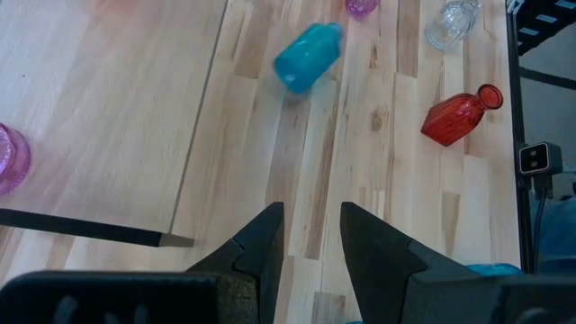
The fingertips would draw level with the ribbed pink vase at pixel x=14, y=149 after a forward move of 118 mm.
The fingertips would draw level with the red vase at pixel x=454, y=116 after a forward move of 328 mm.
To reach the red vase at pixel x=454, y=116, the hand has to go right.
